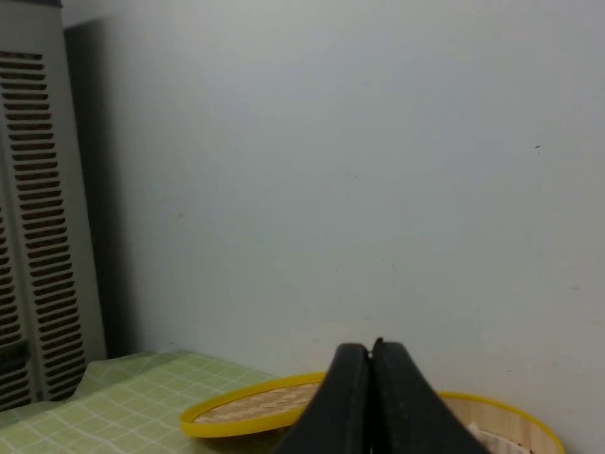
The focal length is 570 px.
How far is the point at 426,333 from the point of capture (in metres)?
0.511

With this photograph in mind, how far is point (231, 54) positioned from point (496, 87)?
30.2 cm

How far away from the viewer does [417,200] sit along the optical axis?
49.6 centimetres

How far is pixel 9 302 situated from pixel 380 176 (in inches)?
17.48

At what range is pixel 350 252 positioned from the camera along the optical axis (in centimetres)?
55.7

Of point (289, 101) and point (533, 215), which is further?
point (289, 101)

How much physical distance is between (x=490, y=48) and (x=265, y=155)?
0.870ft

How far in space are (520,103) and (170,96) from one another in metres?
0.430

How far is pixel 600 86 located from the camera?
0.386 m

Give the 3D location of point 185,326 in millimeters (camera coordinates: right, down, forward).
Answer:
(-153, 131, 766)

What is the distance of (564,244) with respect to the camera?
0.418 metres

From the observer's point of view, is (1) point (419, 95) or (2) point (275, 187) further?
(2) point (275, 187)

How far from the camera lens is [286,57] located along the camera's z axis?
570 mm

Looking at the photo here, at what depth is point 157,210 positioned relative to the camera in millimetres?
762

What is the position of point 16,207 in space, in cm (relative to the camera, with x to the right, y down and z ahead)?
(-32.0, -2.1, 67.8)

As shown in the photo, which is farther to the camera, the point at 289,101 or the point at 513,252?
the point at 289,101

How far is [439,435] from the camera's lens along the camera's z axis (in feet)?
0.255
